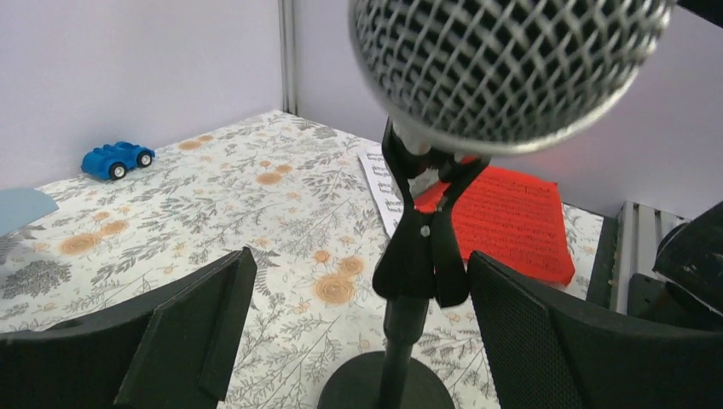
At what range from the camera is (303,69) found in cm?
85.4

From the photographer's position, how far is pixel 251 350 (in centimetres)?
33.2

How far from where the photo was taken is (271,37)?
802mm

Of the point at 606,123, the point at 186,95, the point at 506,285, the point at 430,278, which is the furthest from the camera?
the point at 186,95

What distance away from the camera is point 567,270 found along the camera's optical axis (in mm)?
433

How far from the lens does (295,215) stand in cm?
51.4

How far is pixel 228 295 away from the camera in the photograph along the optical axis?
121 millimetres

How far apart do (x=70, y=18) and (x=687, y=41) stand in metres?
0.841

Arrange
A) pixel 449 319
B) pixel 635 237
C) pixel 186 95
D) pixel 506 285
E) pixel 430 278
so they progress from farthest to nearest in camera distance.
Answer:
1. pixel 186 95
2. pixel 635 237
3. pixel 449 319
4. pixel 430 278
5. pixel 506 285

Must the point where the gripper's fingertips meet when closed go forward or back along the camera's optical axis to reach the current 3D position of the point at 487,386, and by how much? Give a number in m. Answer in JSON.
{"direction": "forward", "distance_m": 0.168}

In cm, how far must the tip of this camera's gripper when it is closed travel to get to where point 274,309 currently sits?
25.5

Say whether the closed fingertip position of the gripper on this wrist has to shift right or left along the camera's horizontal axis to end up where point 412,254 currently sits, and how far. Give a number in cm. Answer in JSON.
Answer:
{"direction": "right", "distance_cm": 2.1}

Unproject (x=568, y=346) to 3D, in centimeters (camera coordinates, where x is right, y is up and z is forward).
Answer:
(4.2, -2.9, 7.5)

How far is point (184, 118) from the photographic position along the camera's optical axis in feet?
2.285

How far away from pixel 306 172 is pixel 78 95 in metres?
0.355

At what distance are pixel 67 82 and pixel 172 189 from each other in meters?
0.209

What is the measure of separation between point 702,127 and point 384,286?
2.032ft

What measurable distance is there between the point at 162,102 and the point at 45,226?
0.288 m

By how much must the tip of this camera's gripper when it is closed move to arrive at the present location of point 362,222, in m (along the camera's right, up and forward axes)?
(0.001, -0.001, 0.359)

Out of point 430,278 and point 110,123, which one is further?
point 110,123

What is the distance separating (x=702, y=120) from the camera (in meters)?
0.514

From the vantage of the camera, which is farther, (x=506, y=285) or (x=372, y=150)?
(x=372, y=150)

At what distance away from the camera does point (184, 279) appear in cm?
10.7

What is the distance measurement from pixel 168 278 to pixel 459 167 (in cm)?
37.3

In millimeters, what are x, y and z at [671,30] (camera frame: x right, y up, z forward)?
(418, 242, 492)

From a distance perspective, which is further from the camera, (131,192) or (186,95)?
(186,95)

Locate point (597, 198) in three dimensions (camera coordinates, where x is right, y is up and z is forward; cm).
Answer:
(40.5, 1.6, 63.0)
